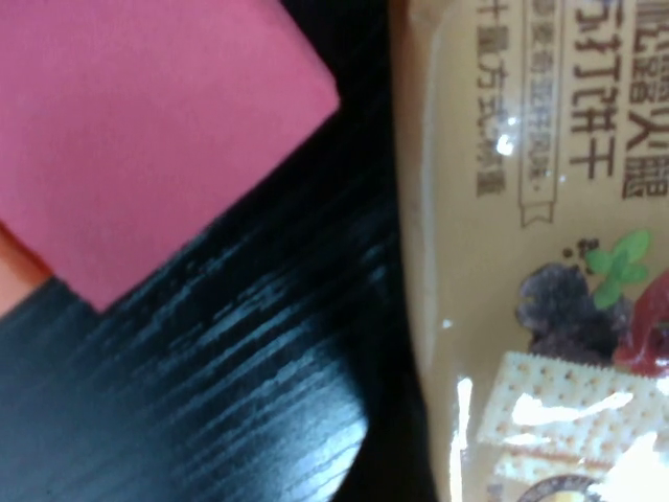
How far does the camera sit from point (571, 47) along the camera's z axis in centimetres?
7.2

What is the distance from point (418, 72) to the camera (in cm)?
7.5

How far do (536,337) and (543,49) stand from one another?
0.036m

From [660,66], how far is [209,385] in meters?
0.088

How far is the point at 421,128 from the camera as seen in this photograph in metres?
0.077

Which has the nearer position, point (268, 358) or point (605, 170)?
point (605, 170)

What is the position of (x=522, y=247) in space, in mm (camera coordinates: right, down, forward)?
(24, -2, 80)

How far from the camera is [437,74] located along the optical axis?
74mm

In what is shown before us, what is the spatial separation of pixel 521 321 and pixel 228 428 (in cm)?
6.3

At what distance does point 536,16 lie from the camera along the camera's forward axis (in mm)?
71

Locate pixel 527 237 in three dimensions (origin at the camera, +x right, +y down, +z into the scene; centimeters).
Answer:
(2.5, -0.3, 8.0)

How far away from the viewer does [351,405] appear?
117 millimetres

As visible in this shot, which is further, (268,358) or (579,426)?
(268,358)

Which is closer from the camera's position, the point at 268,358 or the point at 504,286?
the point at 504,286

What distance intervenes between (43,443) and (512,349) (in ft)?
0.300

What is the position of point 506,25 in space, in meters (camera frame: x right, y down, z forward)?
(0.020, -0.026, 0.071)

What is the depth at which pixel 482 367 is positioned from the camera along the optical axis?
87 mm

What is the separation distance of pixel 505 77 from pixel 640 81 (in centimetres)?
1.5

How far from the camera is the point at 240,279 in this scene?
109 mm

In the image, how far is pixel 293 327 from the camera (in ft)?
0.368

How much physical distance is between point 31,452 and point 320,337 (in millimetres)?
62
